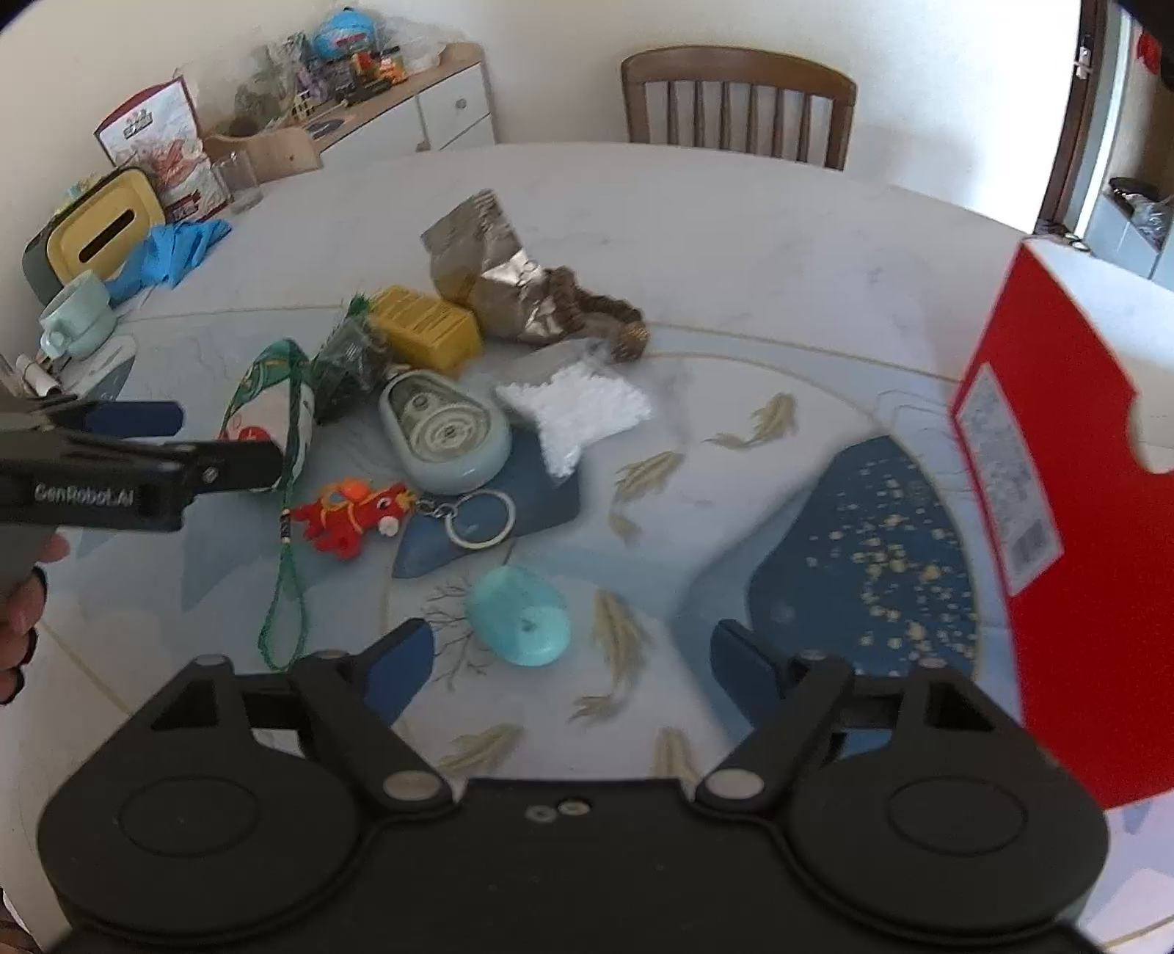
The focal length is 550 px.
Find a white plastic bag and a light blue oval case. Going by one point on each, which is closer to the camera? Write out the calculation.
White plastic bag: pixel (578, 414), depth: about 23.1 cm
Light blue oval case: pixel (522, 617), depth: about 18.0 cm
Comparison: 18.0 < 23.1
Answer: light blue oval case
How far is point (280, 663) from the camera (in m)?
0.20
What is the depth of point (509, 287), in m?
0.25
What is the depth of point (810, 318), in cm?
28.6
